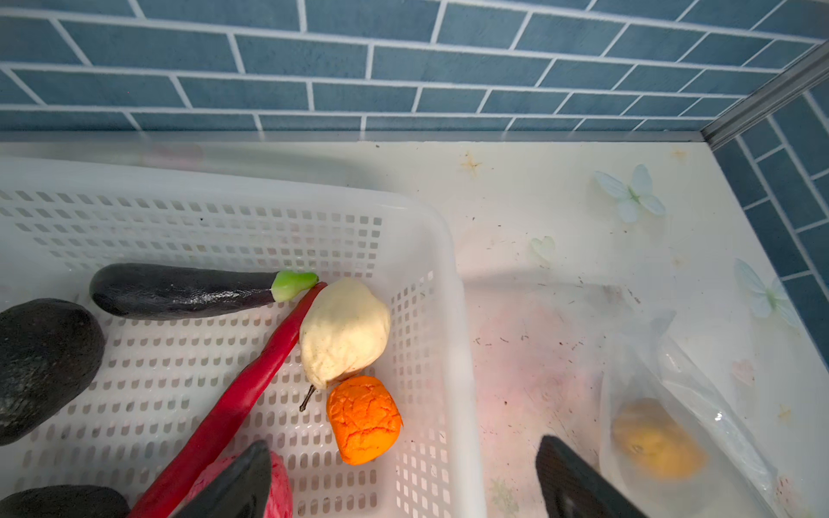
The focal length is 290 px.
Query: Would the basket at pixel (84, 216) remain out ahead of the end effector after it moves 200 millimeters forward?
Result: No.
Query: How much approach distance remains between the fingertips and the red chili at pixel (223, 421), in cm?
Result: 9.7 centimeters.
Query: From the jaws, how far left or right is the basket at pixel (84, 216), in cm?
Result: Left 21.3 centimeters.
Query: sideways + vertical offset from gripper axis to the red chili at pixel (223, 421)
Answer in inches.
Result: Left 5.4 inches, down 4.1 inches.
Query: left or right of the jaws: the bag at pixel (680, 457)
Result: Right.
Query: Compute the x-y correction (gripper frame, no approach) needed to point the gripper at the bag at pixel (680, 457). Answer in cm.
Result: Right 25.4 centimeters, down 16.1 centimeters.
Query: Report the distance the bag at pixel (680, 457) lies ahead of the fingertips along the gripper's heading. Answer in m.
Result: 0.104 meters.
